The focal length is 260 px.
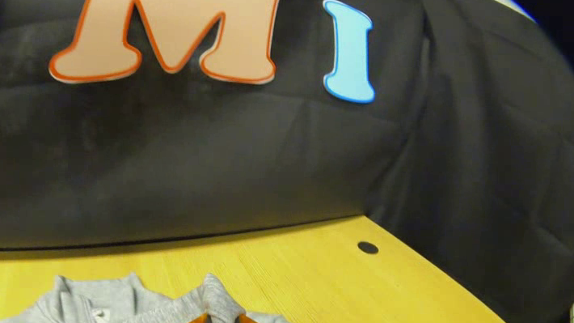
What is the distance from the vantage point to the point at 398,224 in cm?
70.2

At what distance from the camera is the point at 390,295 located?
1.286 ft

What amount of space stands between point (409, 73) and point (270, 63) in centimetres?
45.7

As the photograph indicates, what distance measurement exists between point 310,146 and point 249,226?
0.208 m

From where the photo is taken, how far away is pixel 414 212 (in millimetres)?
673

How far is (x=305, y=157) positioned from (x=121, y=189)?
1.072ft

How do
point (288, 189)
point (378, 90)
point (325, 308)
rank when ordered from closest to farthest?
point (325, 308) → point (288, 189) → point (378, 90)

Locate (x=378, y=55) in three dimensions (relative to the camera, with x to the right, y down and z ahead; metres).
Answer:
(0.232, -0.293, 0.551)

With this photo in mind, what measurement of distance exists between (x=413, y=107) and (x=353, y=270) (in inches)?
20.94

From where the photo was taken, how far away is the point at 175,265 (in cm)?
35.5

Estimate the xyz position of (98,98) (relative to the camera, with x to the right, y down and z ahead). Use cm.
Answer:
(-22.3, -10.3, 25.1)

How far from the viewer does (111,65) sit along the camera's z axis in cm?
24.7

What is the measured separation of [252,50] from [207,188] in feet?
0.849

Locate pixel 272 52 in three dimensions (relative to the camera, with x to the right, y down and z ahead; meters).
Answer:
(-0.012, -0.203, 0.390)

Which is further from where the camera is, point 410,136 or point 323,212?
point 410,136

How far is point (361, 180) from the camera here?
642mm

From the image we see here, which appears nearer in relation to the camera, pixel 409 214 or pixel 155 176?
pixel 155 176

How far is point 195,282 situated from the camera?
13.00 inches

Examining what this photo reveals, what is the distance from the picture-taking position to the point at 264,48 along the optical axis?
1.241ft

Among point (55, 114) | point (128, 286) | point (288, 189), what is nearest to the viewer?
point (55, 114)

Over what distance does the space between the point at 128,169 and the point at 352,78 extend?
0.465 m

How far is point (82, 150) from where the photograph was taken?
0.260m
